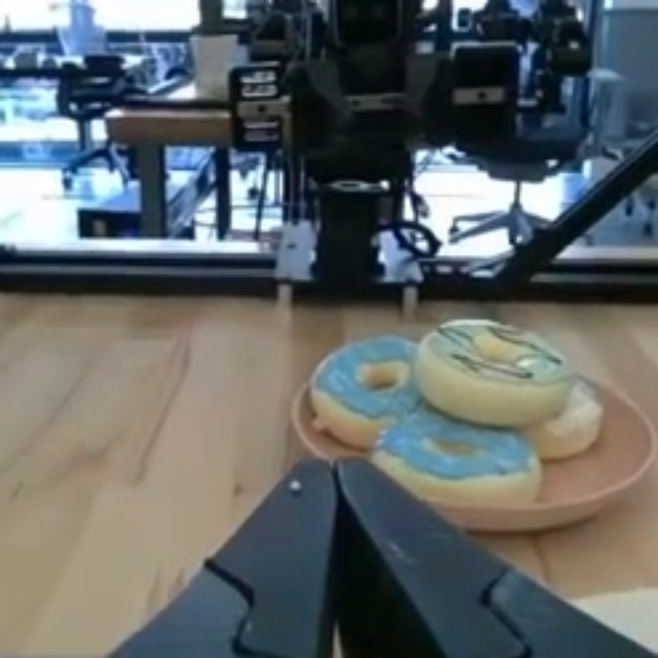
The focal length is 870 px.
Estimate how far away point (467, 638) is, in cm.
6.3
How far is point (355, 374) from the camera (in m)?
0.496
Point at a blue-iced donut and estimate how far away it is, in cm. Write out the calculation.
Location: (456, 462)
Edge pixels: (377, 443), (540, 484)
Size in pixels = sqrt((540 - 377)**2 + (484 - 443)**2) = 168 px
True size ~ 7.8 cm
Distance from the camera = focal length * true size / size in pixels = 870 * 7.8 / 168 = 40.4 cm
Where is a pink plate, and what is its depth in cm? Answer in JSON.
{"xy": [587, 480], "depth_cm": 44.3}
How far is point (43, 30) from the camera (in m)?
3.491
